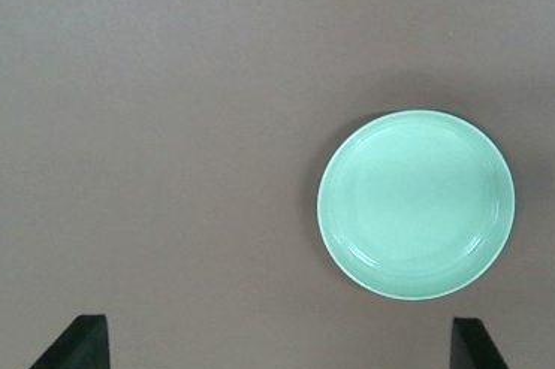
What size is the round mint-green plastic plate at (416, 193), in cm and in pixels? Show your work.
Real size ≈ 19.9 cm
Edges: (317, 205), (513, 205)
Apparent size = 513 − 317 = 196 px
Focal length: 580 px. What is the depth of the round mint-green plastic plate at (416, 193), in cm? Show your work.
Distance = focal length × real size ÷ apparent size = 580 × 19.9 ÷ 196 = 58.9 cm
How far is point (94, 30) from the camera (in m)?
0.581
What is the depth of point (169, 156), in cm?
60.3
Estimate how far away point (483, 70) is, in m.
0.592
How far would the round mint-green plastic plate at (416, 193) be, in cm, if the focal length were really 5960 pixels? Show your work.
Distance = focal length × real size ÷ apparent size = 5960 × 19.9 ÷ 196 = 605.1 cm
